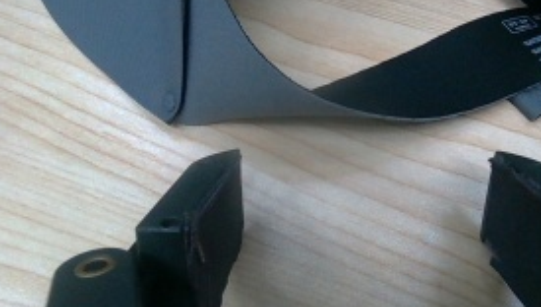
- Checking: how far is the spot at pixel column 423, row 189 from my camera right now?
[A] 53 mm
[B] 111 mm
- B
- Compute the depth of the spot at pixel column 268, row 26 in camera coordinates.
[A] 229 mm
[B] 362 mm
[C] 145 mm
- C
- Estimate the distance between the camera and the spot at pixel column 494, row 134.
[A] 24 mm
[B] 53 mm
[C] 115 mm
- C
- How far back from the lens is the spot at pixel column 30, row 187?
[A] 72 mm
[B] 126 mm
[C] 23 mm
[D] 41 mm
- B
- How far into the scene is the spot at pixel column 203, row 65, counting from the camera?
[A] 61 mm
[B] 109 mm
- B
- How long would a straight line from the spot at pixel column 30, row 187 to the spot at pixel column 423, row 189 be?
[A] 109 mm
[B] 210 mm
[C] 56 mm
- A
